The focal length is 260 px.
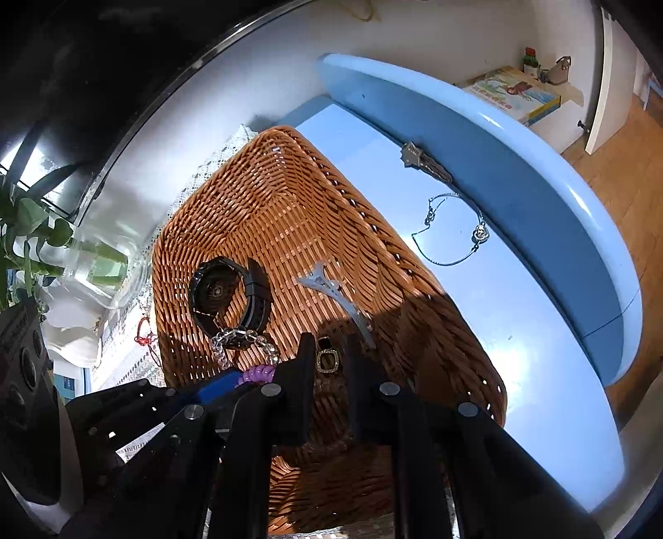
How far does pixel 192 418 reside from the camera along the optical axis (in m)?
0.063

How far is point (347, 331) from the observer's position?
165 mm

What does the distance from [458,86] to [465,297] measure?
505 millimetres

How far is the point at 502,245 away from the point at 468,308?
2.11 inches

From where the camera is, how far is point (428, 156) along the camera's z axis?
190mm

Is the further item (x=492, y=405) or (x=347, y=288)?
(x=347, y=288)

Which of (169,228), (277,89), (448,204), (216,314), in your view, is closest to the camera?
(448,204)

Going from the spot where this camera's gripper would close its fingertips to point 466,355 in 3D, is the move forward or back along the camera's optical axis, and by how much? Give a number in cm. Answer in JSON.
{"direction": "back", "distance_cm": 4.1}

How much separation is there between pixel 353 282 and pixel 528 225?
0.125 meters

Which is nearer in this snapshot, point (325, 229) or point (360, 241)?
point (360, 241)

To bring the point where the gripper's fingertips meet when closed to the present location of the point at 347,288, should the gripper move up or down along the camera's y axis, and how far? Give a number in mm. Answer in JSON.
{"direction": "up", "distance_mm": 27}

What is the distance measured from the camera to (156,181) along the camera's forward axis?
319 mm

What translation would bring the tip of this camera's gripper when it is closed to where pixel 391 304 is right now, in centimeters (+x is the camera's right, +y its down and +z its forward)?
(3.1, -2.1, 0.3)

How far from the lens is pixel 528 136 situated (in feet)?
0.290

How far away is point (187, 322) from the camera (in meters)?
0.198

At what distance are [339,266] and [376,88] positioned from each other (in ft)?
0.536

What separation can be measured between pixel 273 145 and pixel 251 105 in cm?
16.6

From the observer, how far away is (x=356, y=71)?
0.180m

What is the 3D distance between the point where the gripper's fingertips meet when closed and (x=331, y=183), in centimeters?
9.5

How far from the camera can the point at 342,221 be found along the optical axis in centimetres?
14.9

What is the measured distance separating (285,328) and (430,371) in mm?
111

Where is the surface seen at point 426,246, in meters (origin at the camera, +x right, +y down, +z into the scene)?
(0.070, -0.021, 0.176)

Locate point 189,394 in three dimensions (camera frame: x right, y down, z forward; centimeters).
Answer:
(-8.1, 6.8, 11.9)

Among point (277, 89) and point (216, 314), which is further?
point (277, 89)

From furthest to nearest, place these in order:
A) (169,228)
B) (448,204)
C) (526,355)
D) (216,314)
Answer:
(169,228) → (216,314) → (448,204) → (526,355)

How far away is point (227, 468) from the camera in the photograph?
46 mm

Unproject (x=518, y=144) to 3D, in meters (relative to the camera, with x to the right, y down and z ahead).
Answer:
(0.097, -0.068, 0.092)
